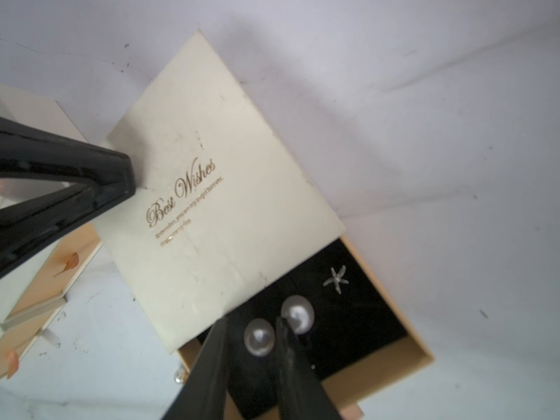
Euclidean distance, fingertips → the silver starfish seen at (x=335, y=278) (cm)?
4.0 centimeters.
